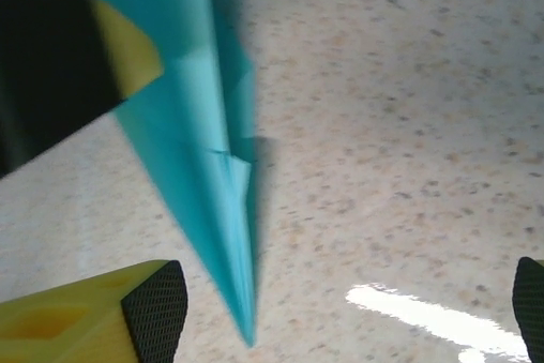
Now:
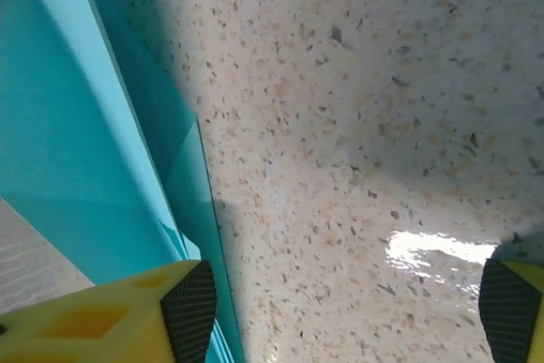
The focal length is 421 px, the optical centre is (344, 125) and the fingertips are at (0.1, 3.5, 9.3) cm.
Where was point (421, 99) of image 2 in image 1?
[452, 44]
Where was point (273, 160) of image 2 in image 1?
[321, 96]
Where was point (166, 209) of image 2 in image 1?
[217, 136]
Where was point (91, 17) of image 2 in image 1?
out of view
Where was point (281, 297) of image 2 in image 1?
[305, 216]
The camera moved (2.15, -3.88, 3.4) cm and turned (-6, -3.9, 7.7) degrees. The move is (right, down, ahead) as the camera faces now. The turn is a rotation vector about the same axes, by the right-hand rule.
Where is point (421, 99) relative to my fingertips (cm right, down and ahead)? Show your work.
In image 1: (452, 44)
Lens distortion: small
With the camera's turn undone = (452, 44) rotated by (6, 3.9, -7.7) degrees = (471, -21)
Shift in y = -21 − 99 = -120 px
Pixels from centre = -21 − 125 = -146 px
Depth = (focal length × move down − pixels from centre × move ahead) / shift = (421 × (-3.88) − (-146) × 3.4) / (-120) = (-1633.48 − (-496.4)) / (-120) = -1137.08 / (-120) = 9.5 cm
Right of the camera = (x − centre x) × depth / focal length = (421 − 344) × 9.5 / 421 = 1.7 cm
Down from the camera = (y − centre y) × depth / focal length = (99 − 125) × 9.5 / 421 = -0.6 cm
Offset = (right, down, depth) − fingertips = (1.7, -0.6, 9.5) − (0.1, 3.5, 9.3) = (1.6, -4.1, 0.2) cm
Would the fingertips close on that exact spot? no
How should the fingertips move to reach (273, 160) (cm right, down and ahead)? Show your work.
In image 1: (321, 96)
Lens distortion: small
With the camera's turn undone = (321, 96) rotated by (6, 3.9, -7.7) degrees = (343, 53)
Shift in y = 53 − 160 = -107 px
Pixels from centre = 53 − 125 = -72 px
Depth = (focal length × move down − pixels from centre × move ahead) / shift = (421 × (-3.88) − (-72) × 3.4) / (-107) = (-1633.48 − (-244.8)) / (-107) = -1388.68 / (-107) = 13.0 cm
Right of the camera = (x − centre x) × depth / focal length = (273 − 344) × 13.0 / 421 = -2.2 cm
Down from the camera = (y − centre y) × depth / focal length = (160 − 125) × 13.0 / 421 = 1.1 cm
Offset = (right, down, depth) − fingertips = (-2.2, 1.1, 13.0) − (0.1, 3.5, 9.3) = (-2.3, -2.4, 3.7) cm
Would the fingertips close on that exact spot? no
